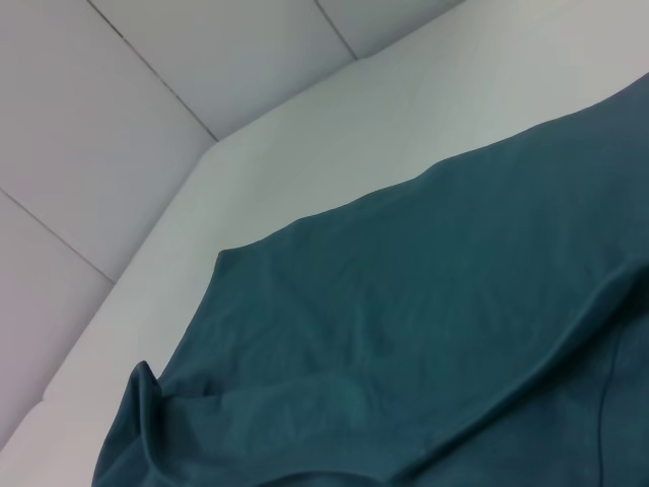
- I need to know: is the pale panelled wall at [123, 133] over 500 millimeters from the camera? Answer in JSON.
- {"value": true}
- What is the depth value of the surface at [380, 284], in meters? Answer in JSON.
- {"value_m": 0.511}
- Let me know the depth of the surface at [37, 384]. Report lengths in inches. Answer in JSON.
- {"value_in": 35.7}
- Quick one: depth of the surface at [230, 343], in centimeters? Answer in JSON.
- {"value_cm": 60.7}
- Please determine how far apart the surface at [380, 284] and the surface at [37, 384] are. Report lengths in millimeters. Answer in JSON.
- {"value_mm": 637}
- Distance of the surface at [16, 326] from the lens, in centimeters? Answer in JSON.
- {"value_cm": 90.1}
